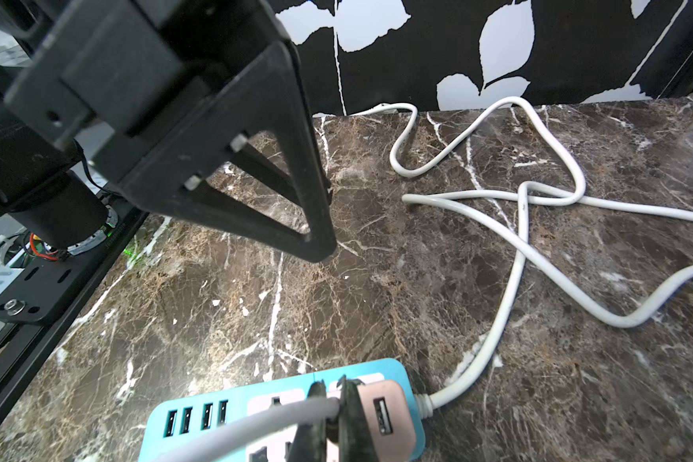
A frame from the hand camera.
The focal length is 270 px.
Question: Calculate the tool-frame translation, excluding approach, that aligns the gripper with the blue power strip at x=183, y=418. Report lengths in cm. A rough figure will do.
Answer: left 9 cm and down 7 cm

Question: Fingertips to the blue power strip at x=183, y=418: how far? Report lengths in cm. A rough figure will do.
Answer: 12 cm

